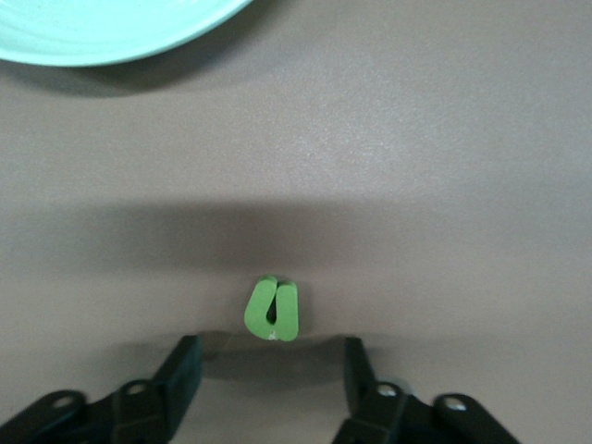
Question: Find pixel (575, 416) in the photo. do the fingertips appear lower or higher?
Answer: Higher

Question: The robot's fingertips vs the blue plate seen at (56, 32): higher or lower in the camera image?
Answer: Lower

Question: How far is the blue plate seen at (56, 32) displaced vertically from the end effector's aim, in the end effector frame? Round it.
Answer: Up: 14 cm

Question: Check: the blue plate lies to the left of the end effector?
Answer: Yes

